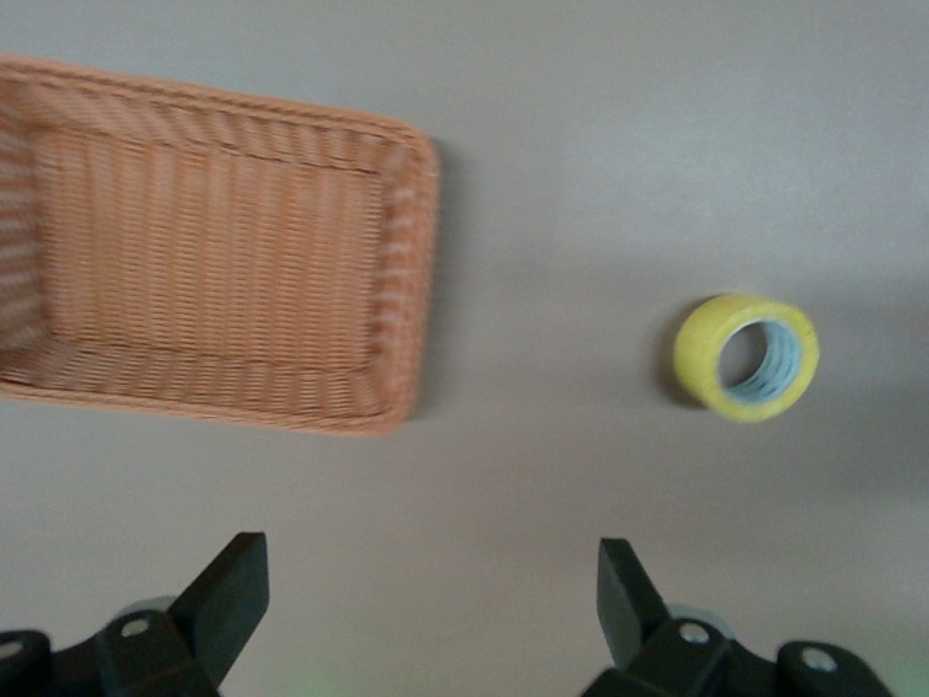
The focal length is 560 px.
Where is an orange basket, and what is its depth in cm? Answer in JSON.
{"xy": [414, 278], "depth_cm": 42.8}
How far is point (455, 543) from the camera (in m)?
0.557
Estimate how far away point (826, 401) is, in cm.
55.4
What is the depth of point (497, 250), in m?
0.488
